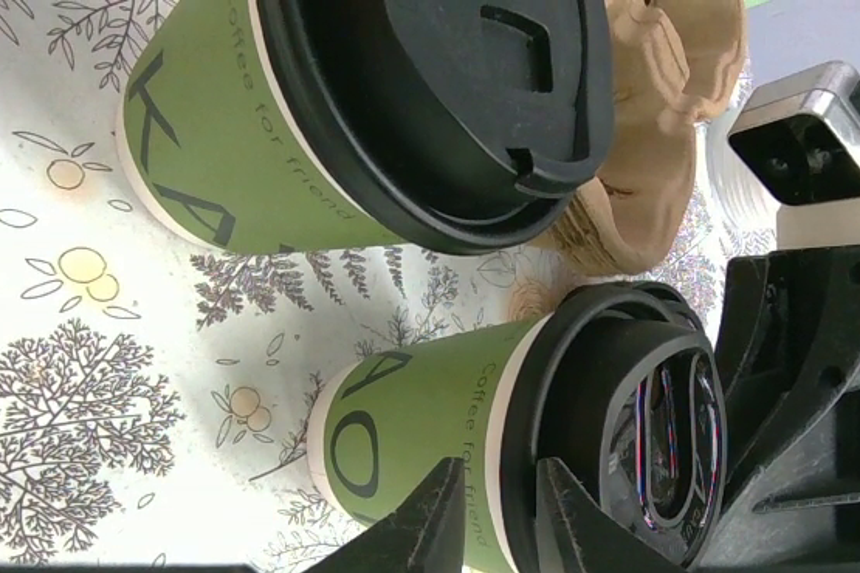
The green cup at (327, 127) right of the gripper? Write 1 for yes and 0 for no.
0
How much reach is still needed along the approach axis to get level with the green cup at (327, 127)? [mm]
Still 24 mm.
